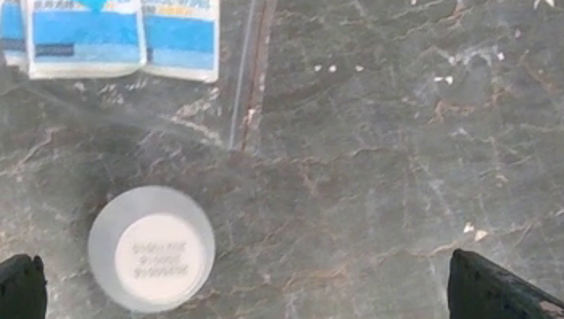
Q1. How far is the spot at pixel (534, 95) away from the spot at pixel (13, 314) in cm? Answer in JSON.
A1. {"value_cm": 30.4}

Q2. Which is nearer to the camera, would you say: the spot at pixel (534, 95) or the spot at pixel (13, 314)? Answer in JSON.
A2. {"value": "spot at pixel (13, 314)"}

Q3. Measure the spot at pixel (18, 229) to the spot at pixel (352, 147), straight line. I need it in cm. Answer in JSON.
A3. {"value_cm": 15.8}

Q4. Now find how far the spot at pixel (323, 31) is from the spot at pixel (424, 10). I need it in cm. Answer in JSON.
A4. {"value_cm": 5.4}

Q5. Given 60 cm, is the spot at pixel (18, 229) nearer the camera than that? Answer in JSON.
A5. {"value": true}

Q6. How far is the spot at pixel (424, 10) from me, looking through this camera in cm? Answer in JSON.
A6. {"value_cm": 35.3}

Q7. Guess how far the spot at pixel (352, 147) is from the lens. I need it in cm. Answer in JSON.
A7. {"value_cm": 33.9}

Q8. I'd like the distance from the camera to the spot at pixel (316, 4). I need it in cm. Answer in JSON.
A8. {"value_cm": 34.0}

